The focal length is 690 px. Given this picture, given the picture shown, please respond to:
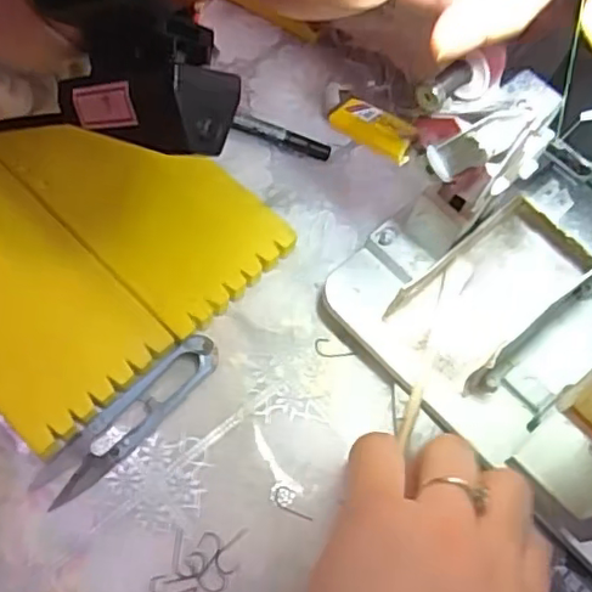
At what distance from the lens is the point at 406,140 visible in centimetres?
27.9

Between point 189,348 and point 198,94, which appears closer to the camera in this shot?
point 198,94

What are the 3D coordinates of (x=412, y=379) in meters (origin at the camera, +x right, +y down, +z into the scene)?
(0.053, 0.039, 0.316)

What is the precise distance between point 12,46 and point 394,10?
0.620 ft

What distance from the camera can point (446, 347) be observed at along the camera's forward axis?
32.5 centimetres

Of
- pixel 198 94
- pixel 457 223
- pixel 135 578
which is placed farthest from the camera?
pixel 457 223

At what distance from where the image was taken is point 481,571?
221 mm

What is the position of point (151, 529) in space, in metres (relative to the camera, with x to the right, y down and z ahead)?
(-0.063, 0.102, 0.290)

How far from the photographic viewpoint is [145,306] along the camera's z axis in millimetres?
323

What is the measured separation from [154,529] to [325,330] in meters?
0.13

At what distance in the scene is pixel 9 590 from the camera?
10.73 inches

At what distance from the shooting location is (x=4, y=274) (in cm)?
32.6

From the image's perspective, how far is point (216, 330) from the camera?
33.6 cm

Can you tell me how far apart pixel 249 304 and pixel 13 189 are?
0.439 ft

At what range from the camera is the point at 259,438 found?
311 millimetres

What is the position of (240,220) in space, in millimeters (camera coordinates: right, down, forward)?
(-28, -37, 346)

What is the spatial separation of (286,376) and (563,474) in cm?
12.6

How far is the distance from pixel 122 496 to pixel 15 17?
19.6 cm

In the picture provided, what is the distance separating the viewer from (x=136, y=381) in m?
0.32

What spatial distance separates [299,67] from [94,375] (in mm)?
228

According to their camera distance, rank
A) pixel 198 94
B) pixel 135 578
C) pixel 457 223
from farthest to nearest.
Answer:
pixel 457 223 → pixel 135 578 → pixel 198 94

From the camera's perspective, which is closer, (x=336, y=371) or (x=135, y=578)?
(x=135, y=578)

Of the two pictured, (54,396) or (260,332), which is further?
(260,332)
